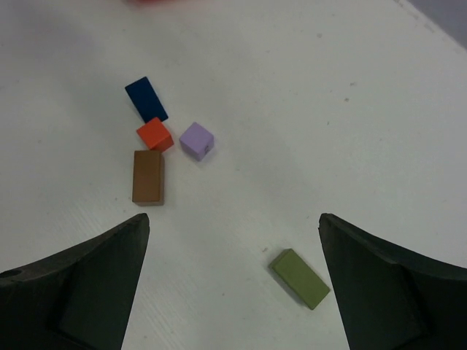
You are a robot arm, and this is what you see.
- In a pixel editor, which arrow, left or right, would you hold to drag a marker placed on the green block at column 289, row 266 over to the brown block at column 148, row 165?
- left
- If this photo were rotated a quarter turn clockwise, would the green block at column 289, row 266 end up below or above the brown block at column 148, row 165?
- below
